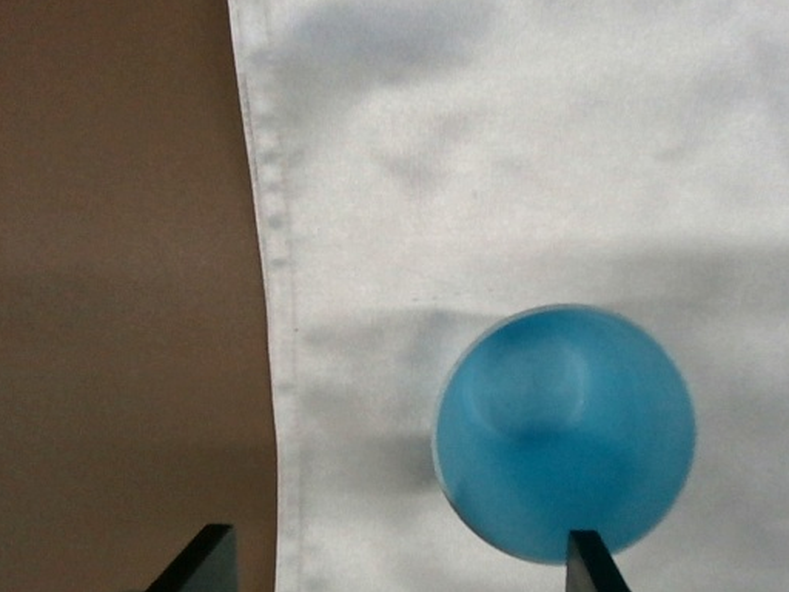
Operator: gripper has to go left to reach the white cloth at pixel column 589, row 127? True or false?
Robot: False.
Operator: From the tips of the fingers, how far is it to the blue cup? Answer in m. Tell me briefly.
Robot: 0.108 m, roughly.
Operator: In the end effector frame, what up/down move lines me up with the white cloth? Answer in m. Tell me briefly.
Robot: About 0.138 m up.
